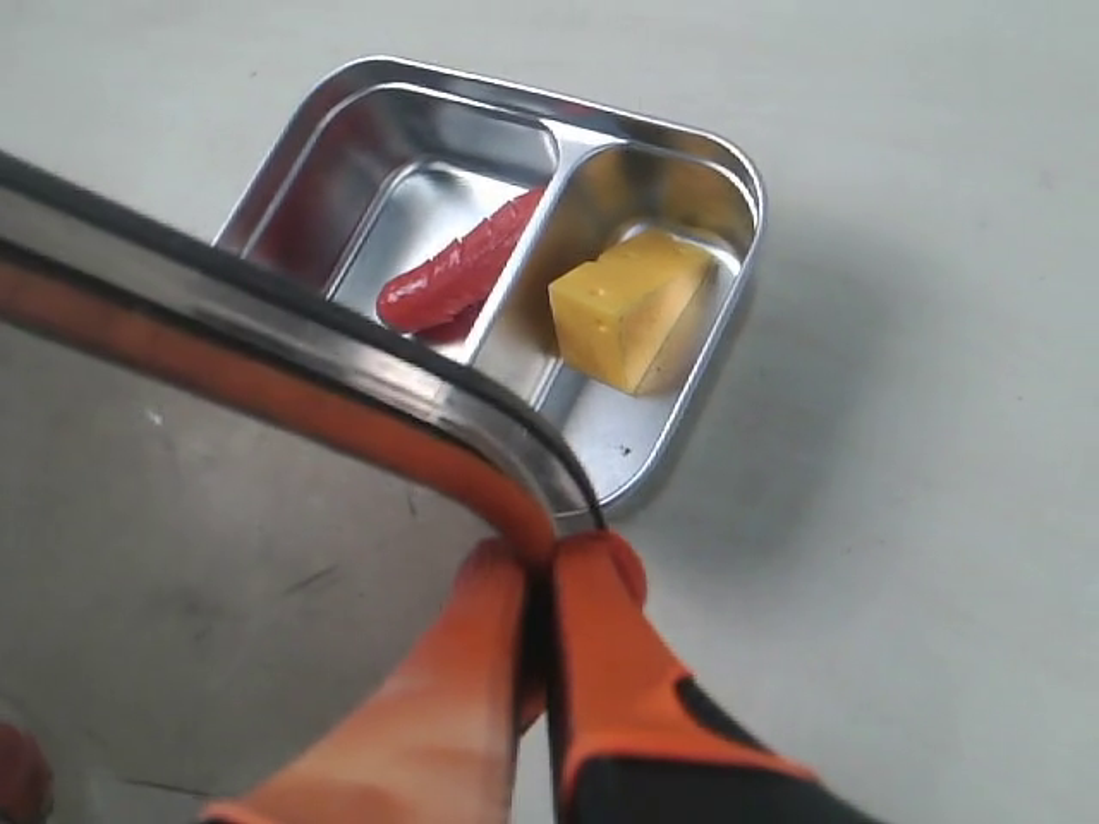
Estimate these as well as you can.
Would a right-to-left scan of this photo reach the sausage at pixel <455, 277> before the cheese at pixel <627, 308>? no
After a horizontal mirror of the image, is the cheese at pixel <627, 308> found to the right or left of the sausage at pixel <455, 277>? left
